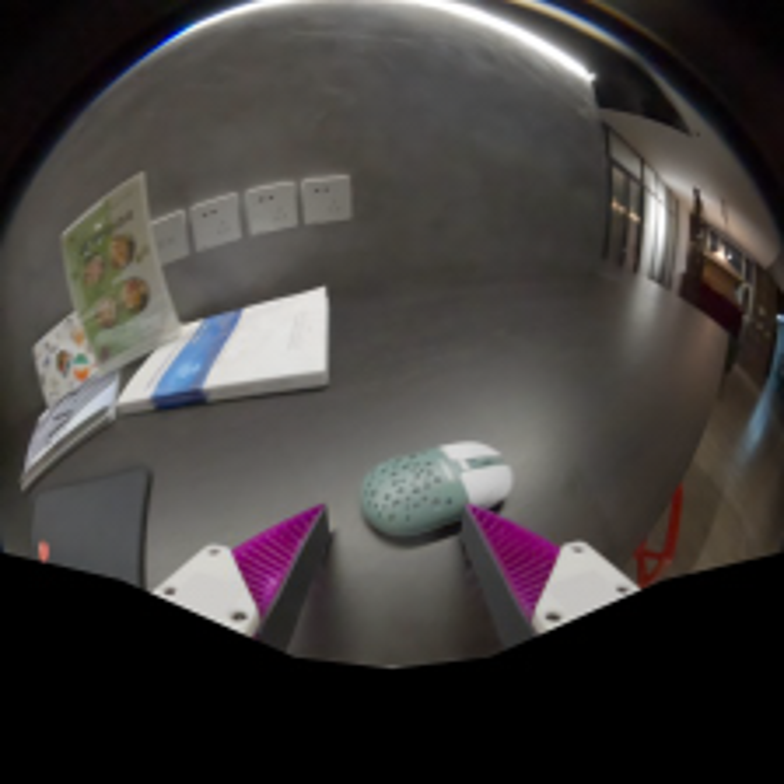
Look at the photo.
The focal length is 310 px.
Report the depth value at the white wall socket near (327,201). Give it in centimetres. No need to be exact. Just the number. 46
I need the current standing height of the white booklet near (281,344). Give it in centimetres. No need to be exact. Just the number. 4
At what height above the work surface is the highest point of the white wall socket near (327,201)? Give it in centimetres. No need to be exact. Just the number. 23
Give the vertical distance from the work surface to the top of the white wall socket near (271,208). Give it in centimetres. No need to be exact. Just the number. 24
